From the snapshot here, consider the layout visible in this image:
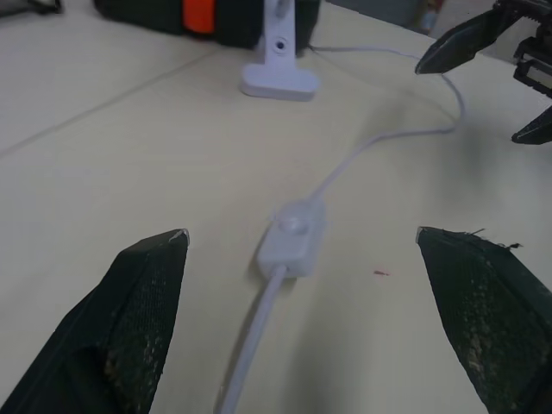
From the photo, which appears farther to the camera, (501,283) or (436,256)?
(436,256)

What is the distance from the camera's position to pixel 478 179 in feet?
0.917

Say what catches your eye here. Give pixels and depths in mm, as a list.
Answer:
- switch (292, 242): 168 mm

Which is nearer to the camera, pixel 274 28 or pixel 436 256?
pixel 436 256

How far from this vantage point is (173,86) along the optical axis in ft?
1.033

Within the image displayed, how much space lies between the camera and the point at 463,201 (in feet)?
0.833

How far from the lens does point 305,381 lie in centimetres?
13.8

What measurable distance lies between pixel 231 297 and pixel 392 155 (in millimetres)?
189

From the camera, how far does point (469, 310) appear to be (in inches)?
2.97

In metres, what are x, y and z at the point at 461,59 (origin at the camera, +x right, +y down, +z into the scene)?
(0.122, -0.099, 0.223)

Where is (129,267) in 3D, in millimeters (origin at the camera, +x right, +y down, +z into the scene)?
(-31, 13, 71)

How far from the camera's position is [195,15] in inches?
14.65

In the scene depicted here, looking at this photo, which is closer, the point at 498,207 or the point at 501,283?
the point at 501,283

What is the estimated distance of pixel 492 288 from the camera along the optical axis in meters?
0.069

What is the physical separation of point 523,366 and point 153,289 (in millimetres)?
74

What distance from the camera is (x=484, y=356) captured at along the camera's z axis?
0.231ft

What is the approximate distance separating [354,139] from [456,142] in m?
0.104

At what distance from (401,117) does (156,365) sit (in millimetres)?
328
